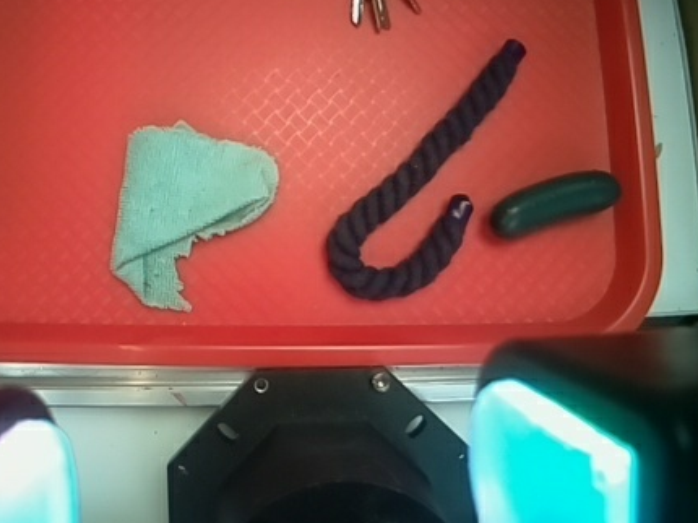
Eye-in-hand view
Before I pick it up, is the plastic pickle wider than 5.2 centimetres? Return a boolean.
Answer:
false
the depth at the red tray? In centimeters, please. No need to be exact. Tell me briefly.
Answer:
Seen from the camera, the red tray lies at a depth of 31 centimetres.
